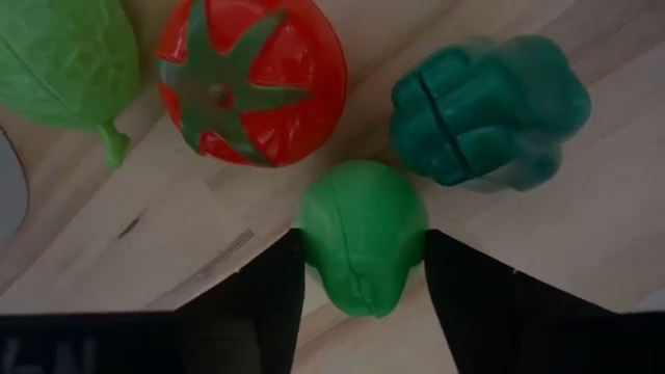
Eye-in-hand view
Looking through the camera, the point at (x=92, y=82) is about 10.0 cm away.
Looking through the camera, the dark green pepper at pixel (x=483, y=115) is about 7.1 cm away.
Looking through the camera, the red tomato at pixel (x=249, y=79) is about 8.0 cm away.
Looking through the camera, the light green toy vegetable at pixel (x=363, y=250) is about 9.9 cm away.
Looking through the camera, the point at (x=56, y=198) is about 16.1 cm away.
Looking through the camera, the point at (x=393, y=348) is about 17.6 cm away.
